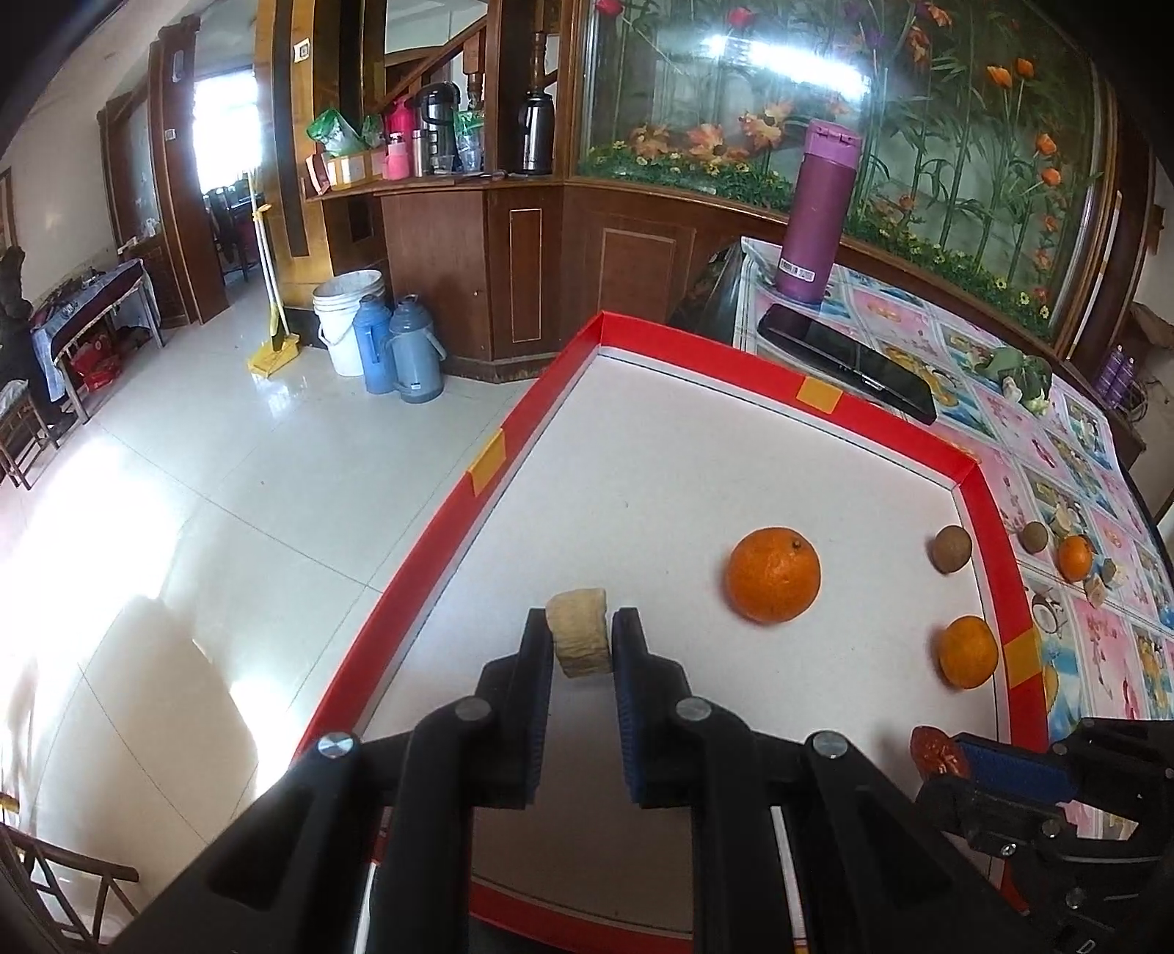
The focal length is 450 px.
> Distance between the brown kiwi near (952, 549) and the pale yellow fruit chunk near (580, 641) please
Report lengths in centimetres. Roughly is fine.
20 cm
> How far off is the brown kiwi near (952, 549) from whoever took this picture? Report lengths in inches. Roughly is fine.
7 in
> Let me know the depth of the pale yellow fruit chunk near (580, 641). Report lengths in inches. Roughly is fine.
4 in
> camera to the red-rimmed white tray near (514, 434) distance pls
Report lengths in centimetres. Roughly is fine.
18 cm
